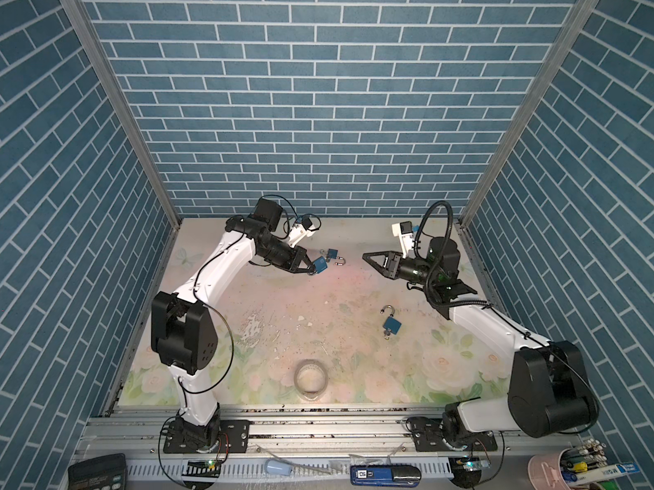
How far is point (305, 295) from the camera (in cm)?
101.7
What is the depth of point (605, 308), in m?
0.68
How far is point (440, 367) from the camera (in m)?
0.87
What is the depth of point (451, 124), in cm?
95.8
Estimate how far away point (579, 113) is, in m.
0.75
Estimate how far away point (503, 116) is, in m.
0.94
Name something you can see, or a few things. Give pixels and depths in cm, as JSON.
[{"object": "clear tape roll", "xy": [311, 376], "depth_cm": 84.8}, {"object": "blue padlock", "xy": [391, 325], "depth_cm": 94.2}]
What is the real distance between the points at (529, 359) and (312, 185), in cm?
86.6
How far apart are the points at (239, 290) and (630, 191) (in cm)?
101.9
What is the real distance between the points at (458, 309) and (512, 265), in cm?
54.1
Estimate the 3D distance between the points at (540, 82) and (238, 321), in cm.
111.1
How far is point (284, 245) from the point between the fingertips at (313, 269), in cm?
12.1
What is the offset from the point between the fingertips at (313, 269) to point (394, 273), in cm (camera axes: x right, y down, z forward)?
19.1, 0.1, -9.2
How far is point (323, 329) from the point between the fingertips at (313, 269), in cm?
23.0
